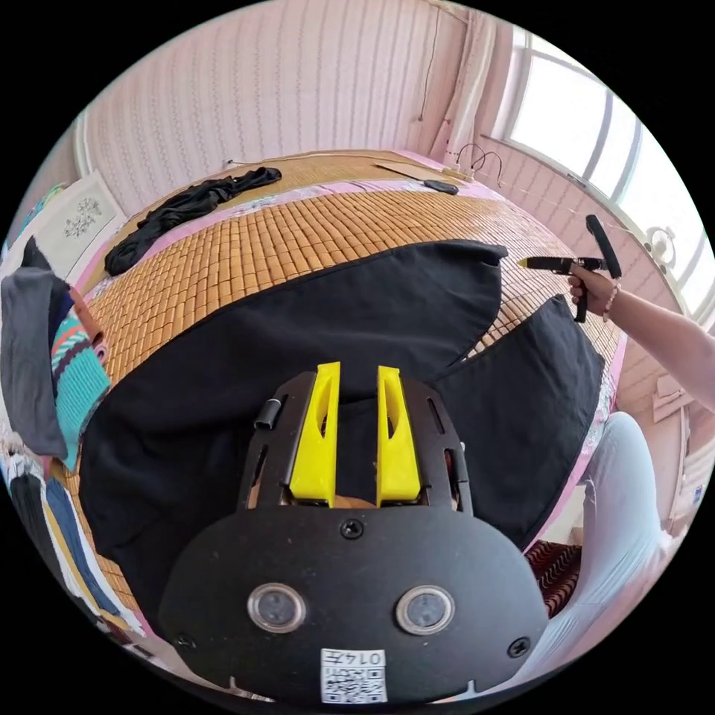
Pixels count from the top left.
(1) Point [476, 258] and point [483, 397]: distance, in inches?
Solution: Straight line: 13.7 in.
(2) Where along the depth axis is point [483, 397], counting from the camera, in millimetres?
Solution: 268 mm or so.
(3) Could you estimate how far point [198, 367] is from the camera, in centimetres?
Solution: About 24.3 cm.
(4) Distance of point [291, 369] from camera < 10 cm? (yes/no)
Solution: No
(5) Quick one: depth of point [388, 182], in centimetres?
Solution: 69.0 cm.
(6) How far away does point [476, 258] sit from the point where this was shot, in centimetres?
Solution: Close to 41.3 cm.
